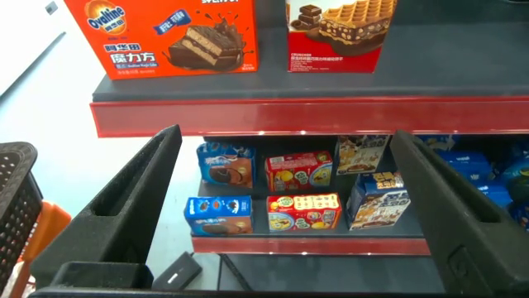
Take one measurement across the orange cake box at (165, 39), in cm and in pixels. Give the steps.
True span ≈ 17.1 cm
Edge pixels: (88, 39), (256, 39)
Span in the image = 256 − 88 = 168 px
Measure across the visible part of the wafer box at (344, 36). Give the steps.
True span ≈ 9.2 cm
Edge pixels: (288, 36), (384, 36)
Span in the image = 384 − 288 = 96 px
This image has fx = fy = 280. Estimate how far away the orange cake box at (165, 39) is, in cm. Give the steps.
Distance = focal length × true span / span in the image = 280 × 17.1 / 168 = 28.5 cm
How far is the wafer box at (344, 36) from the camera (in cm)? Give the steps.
Distance = focal length × true span / span in the image = 280 × 9.2 / 96 = 26.8 cm
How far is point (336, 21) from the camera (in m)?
0.26
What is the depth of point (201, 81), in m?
0.30
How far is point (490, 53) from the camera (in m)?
0.32
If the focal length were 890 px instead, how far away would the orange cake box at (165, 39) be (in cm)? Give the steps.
Distance = focal length × true span / span in the image = 890 × 17.1 / 168 = 90.6 cm
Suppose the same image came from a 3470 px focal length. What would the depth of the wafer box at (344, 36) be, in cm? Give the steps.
Distance = focal length × true span / span in the image = 3470 × 9.2 / 96 = 332.5 cm
